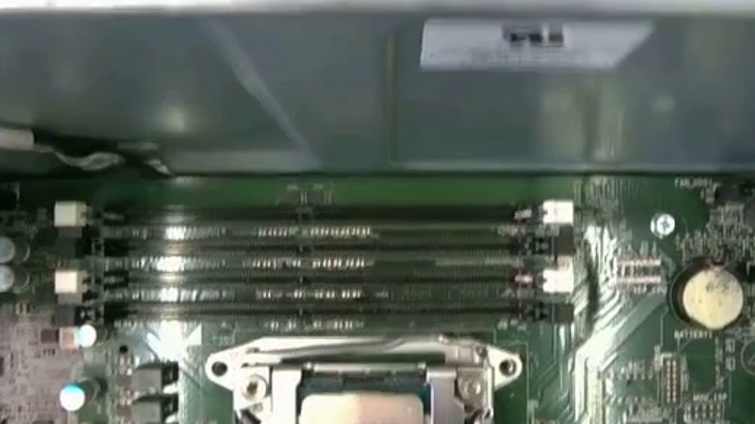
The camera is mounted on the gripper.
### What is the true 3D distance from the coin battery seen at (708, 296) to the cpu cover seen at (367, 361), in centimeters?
approximately 11.2 centimeters

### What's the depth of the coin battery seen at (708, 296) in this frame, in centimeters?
approximately 18.6 centimeters

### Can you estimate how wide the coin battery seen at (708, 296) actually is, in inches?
approximately 0.9 inches

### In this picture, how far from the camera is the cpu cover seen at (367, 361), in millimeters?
approximately 186 millimeters

